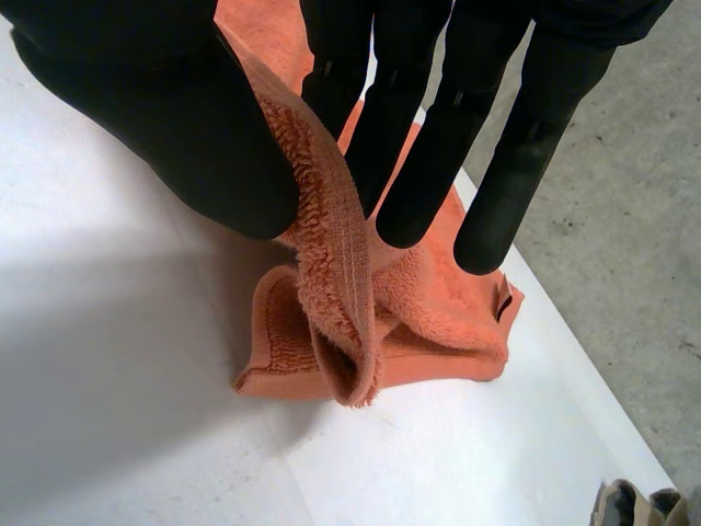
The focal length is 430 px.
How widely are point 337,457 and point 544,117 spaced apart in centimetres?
15.5

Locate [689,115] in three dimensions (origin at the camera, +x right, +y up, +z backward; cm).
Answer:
(40.9, 17.2, -51.0)

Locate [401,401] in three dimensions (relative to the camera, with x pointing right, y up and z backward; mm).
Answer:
(31, -79, -241)

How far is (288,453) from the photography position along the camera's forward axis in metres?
0.17

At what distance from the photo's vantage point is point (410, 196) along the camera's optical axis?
0.13m

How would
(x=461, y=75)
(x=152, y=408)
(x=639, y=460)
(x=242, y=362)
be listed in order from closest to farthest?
(x=461, y=75)
(x=152, y=408)
(x=242, y=362)
(x=639, y=460)

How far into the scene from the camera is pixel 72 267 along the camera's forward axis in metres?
0.15

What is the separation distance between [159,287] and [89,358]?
0.126ft

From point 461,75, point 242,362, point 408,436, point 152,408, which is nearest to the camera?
point 461,75

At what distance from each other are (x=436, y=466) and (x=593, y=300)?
18.33 inches

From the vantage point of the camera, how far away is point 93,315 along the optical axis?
146 millimetres

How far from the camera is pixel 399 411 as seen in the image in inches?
9.25

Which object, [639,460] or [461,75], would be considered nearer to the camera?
[461,75]

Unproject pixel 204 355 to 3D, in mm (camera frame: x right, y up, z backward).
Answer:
(-55, -37, -166)

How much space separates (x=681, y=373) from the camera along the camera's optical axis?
1.783 ft

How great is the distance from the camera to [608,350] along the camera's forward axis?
58.8cm

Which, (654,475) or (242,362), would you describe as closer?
(242,362)

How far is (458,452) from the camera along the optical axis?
254 millimetres

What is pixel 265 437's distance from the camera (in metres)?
0.17

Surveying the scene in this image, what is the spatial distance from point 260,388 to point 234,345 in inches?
0.85

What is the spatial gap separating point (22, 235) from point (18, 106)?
63 millimetres

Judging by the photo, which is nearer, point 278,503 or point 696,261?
point 278,503

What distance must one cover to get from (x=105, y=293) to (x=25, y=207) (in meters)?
0.04
